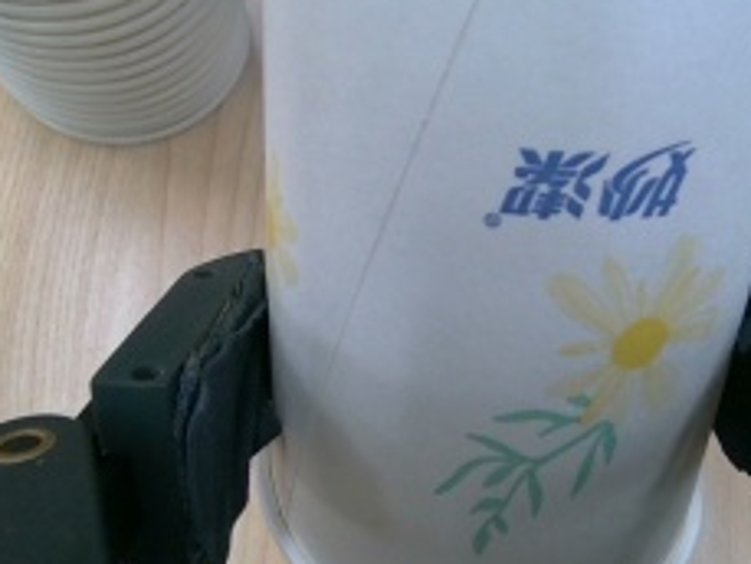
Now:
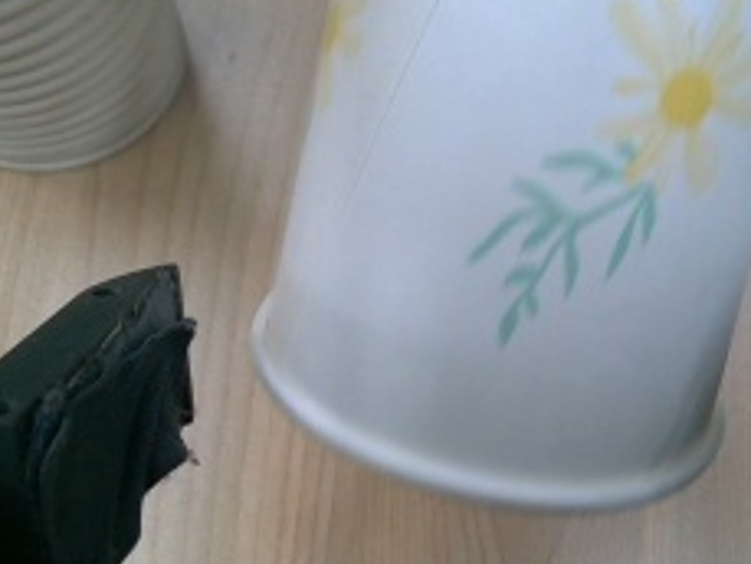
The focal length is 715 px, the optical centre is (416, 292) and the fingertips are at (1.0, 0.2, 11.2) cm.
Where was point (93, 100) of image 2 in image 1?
[171, 82]
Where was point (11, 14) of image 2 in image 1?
[117, 4]
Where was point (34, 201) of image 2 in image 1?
[110, 172]
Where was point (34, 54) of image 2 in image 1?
[129, 39]
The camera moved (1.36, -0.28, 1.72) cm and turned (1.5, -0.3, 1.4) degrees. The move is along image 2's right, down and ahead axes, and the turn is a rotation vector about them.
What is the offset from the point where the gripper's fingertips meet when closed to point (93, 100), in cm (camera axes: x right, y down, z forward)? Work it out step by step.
In image 1: (171, 82)
Lens distortion: small
Without the rotation = (171, 82) rotated by (-1.5, 0.3, -1.4) degrees = (172, 108)
Disparity in x = 172 - 93 = 79 px
Pixels from centre = 172 - 416 = -244 px
Depth = (focal length × move right - pixels from centre × move ahead) / disparity = (715 × 1.36 - (-244) × 1.72) / 79 = (972.4 - (-419.68)) / 79 = 1392.08 / 79 = 17.6 cm
Right of the camera = (x - centre x) × depth / focal length = (93 - 416) × 17.6 / 715 = -8.0 cm
Down from the camera = (y - centre y) × depth / focal length = (100 - 292) × 17.6 / 715 = -4.7 cm
From the fingertips = (right, down, depth) - fingertips = (-8.0, -4.7, 17.6) - (1.0, 0.2, 11.2) = (-9.0, -4.9, 6.4) cm
Is that point where the fingertips would close? no
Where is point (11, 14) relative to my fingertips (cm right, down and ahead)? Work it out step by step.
In image 1: (117, 4)
Lens distortion: small
Without the rotation = (117, 4) rotated by (-1.5, 0.3, -1.4) degrees = (118, 33)
Disparity in x = 118 - 11 = 107 px
Pixels from centre = 118 - 416 = -298 px
Depth = (focal length × move right - pixels from centre × move ahead) / disparity = (715 × 1.36 - (-298) × 1.72) / 107 = (972.4 - (-512.56)) / 107 = 1484.96 / 107 = 13.9 cm
Right of the camera = (x - centre x) × depth / focal length = (11 - 416) × 13.9 / 715 = -7.9 cm
Down from the camera = (y - centre y) × depth / focal length = (14 - 292) × 13.9 / 715 = -5.4 cm
From the fingertips = (right, down, depth) - fingertips = (-7.9, -5.4, 13.9) - (1.0, 0.2, 11.2) = (-8.9, -5.6, 2.7) cm
Is that point where the fingertips would close? no
